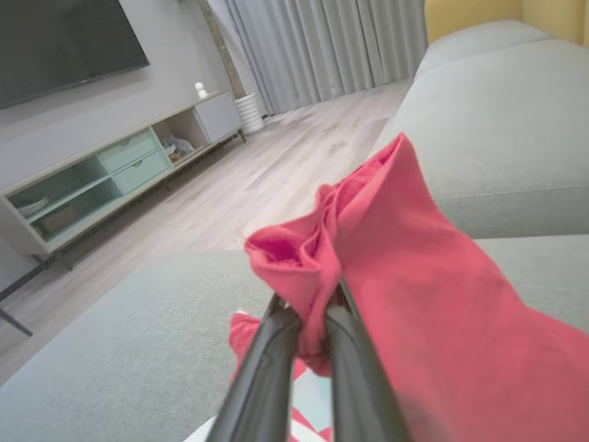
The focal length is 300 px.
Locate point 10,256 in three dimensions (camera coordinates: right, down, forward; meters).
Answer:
(-1.603, 0.202, 1.707)

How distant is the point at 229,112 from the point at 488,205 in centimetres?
276.3

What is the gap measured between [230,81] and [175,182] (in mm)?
1283

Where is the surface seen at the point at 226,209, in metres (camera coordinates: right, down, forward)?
(-0.366, -0.059, 1.664)

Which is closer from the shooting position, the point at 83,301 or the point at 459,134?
the point at 459,134

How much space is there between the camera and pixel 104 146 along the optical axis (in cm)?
187.4

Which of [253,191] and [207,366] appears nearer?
[207,366]

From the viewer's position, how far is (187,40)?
297.4cm

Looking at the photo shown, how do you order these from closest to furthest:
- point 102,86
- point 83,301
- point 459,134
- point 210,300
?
point 210,300 < point 459,134 < point 83,301 < point 102,86

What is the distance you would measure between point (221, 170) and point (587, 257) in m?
2.405

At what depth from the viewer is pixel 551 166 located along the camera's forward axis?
39.0 cm

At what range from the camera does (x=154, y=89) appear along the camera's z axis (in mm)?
2618

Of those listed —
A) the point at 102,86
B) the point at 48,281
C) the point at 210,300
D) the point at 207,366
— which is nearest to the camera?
the point at 207,366

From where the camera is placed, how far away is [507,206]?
0.399m

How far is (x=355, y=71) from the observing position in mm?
3313

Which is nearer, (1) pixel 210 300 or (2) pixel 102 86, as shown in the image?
(1) pixel 210 300

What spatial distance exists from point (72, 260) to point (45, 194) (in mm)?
408

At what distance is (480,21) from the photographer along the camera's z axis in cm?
207.9

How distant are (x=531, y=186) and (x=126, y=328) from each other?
55.0 cm

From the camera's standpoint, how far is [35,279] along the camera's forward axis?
5.885 ft

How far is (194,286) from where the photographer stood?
39.5cm

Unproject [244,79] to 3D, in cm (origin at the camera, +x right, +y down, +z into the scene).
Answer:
(-56.5, -160.3, 358.5)

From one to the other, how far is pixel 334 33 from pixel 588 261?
11.740 ft
